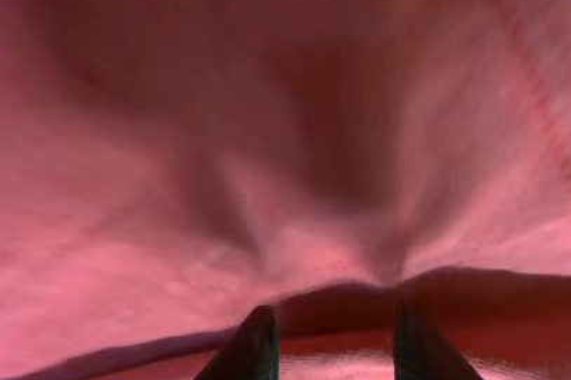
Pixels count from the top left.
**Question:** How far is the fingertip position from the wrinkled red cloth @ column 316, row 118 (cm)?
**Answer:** 4.6

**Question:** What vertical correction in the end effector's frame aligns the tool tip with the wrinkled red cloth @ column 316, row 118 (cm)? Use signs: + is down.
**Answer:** -4.5

